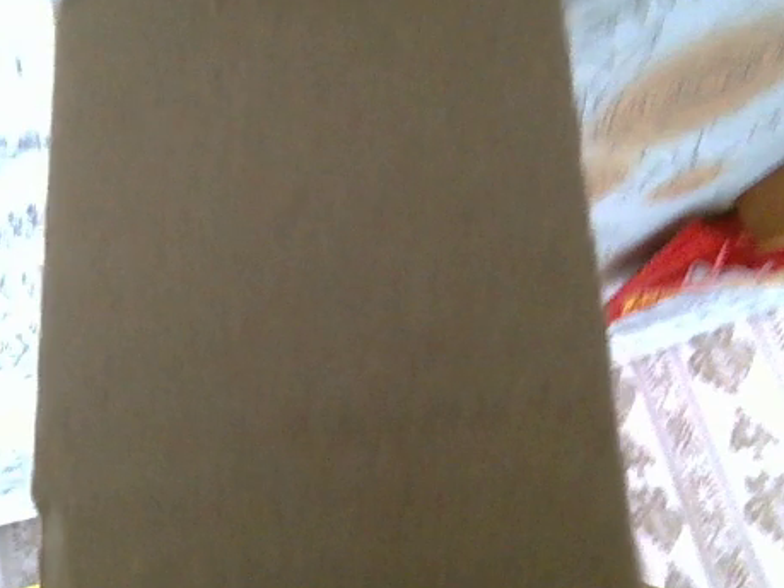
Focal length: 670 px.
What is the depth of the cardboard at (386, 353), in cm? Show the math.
Real span ≈ 4.9 cm
Endpoints: (40, 353), (607, 353)
Span in pixels = 607 − 40 = 567 px
Depth = focal length × real span / span in pixels = 670 × 4.9 / 567 = 5.8 cm
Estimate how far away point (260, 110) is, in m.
0.061
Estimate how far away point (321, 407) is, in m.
0.057
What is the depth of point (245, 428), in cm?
5.7
